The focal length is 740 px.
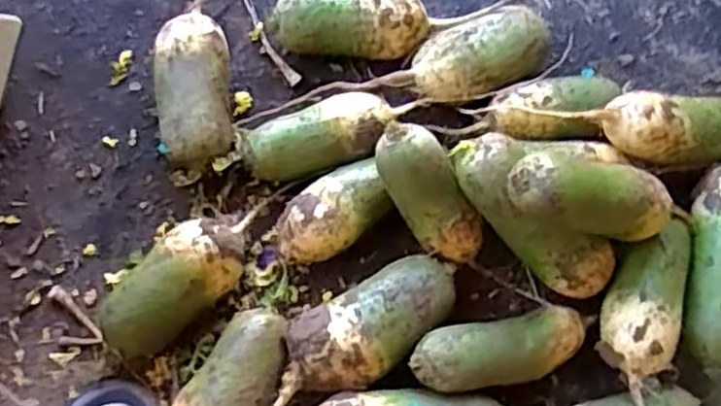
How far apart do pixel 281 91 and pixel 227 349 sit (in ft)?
0.92

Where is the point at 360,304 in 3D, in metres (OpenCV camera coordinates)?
(0.000, 0.086, 0.628)

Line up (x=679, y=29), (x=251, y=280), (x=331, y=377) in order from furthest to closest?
(x=679, y=29)
(x=251, y=280)
(x=331, y=377)

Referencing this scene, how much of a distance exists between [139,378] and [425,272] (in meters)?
0.27

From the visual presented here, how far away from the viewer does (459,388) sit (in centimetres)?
61.8

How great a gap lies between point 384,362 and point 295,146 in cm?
21.6

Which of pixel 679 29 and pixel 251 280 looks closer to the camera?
pixel 251 280

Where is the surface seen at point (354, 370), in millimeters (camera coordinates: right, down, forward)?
(-5, 138, 612)

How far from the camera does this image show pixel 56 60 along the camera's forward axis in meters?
0.77

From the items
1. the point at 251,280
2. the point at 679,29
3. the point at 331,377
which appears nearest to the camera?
the point at 331,377

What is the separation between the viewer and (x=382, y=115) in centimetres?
69.6

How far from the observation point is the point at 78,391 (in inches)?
25.95

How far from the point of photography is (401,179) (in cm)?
63.4

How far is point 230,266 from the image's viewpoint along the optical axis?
0.65 meters

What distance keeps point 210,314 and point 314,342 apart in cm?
12.1

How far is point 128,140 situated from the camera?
2.444ft

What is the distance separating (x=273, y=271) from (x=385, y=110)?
0.18 metres

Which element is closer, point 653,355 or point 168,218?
point 653,355

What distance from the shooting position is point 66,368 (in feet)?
2.19

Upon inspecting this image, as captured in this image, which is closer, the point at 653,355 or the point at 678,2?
the point at 653,355

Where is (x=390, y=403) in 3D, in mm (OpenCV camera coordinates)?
(24, 164, 607)

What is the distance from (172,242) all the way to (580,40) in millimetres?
480

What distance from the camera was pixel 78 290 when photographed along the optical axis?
0.69m
